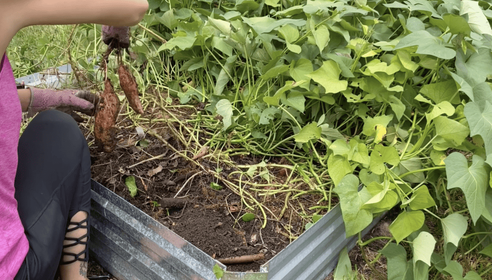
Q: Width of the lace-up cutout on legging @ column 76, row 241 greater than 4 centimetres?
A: yep
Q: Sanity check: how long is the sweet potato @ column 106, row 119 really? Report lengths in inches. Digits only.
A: 8
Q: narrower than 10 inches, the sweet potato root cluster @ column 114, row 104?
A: yep
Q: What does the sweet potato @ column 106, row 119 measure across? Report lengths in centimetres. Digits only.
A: 6
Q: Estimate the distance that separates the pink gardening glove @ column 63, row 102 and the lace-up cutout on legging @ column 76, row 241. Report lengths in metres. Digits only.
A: 0.39
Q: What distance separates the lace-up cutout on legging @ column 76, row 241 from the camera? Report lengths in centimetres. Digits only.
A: 167
